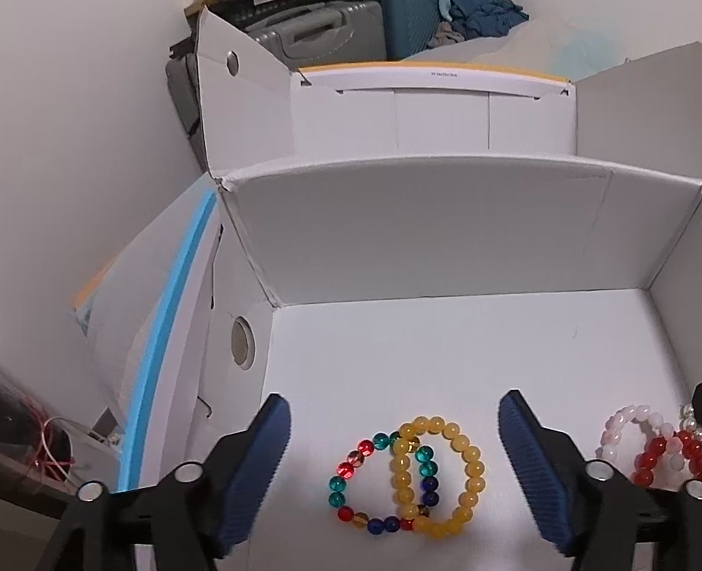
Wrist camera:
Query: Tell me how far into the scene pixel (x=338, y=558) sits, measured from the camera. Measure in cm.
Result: Close to 17.3 cm.
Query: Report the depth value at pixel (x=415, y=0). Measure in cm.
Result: I'd estimate 73.1 cm.
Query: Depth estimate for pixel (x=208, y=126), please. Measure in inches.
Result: About 7.8 in from the camera.
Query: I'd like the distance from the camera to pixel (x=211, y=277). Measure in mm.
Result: I'd estimate 194 mm.
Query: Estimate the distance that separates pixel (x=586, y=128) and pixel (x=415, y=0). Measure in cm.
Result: It comes to 67.7 cm.
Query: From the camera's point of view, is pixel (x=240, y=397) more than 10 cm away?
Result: yes
